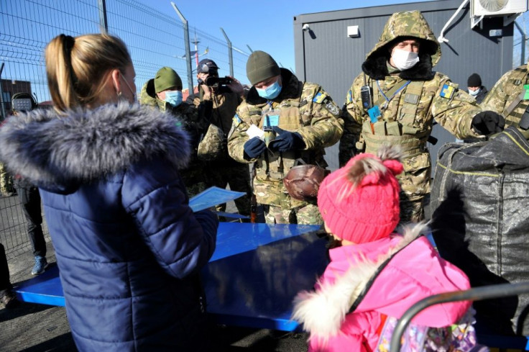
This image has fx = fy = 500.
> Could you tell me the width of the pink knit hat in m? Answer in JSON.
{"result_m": 0.25}
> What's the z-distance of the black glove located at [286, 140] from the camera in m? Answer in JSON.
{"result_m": 2.53}
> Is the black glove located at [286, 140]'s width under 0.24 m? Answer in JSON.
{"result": true}
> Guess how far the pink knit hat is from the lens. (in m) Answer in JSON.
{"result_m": 1.52}
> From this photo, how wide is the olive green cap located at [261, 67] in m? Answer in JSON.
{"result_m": 0.17}
